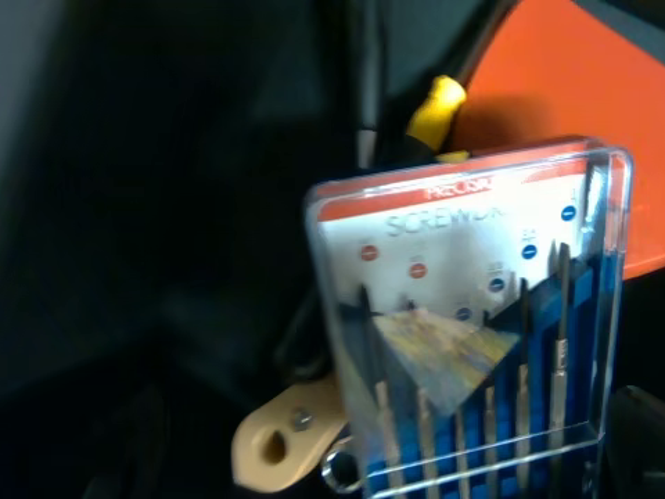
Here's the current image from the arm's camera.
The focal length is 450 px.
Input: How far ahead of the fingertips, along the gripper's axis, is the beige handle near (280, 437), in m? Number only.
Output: 0.026
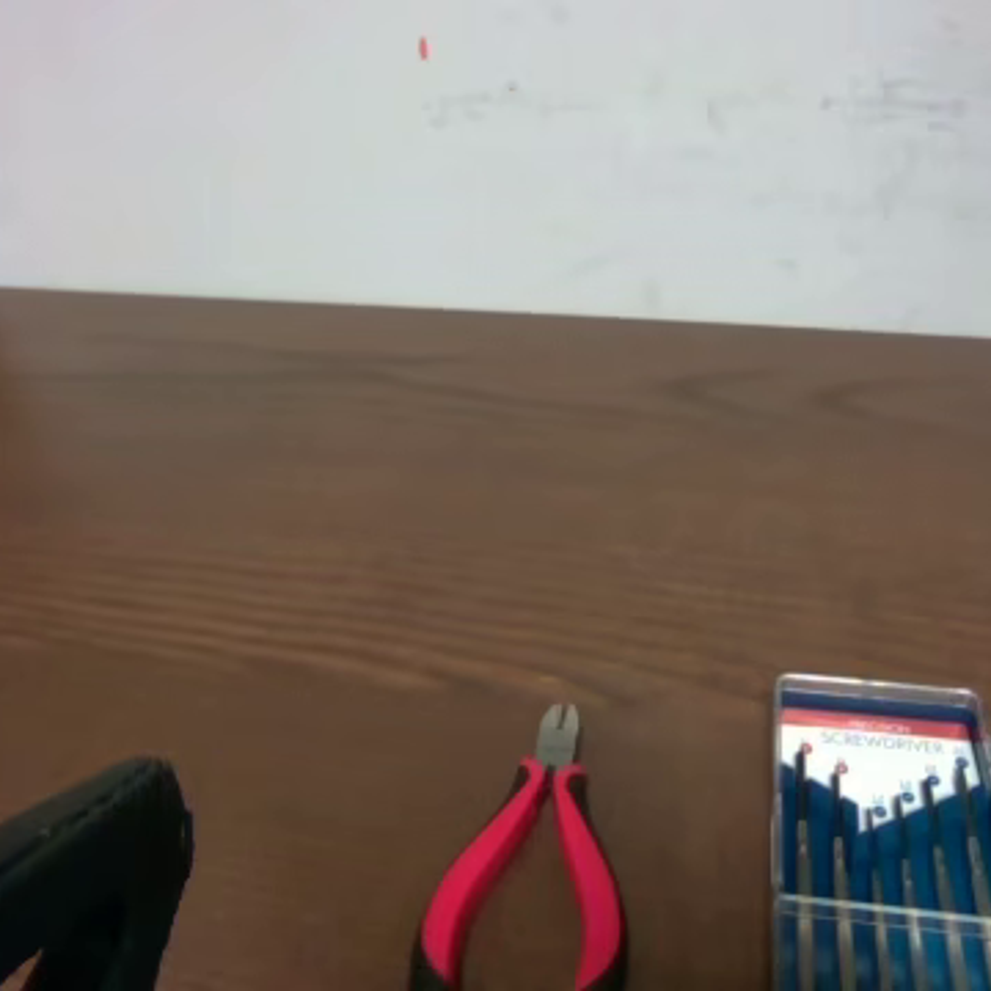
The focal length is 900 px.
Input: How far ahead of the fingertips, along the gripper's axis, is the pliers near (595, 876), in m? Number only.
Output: 0.108
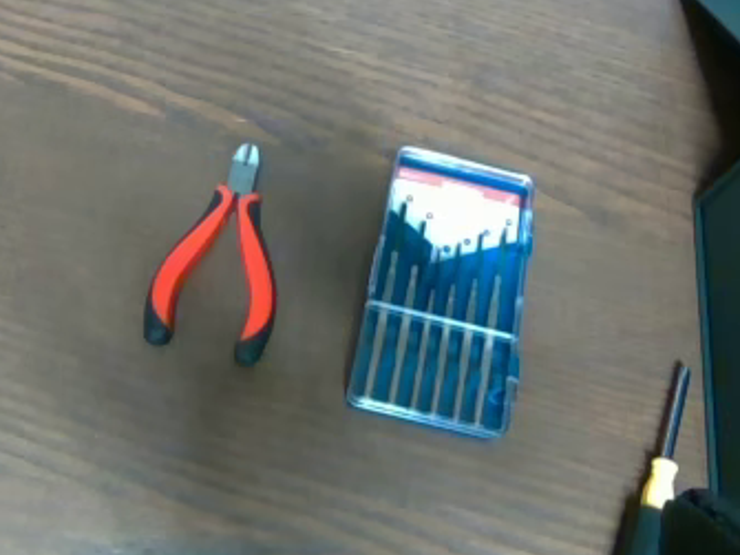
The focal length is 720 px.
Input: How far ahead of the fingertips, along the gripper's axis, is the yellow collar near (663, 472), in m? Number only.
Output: 0.170
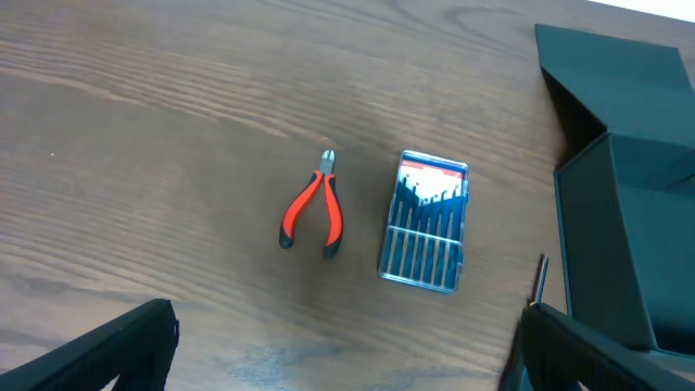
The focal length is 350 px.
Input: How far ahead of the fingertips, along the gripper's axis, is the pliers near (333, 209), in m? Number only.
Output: 0.223
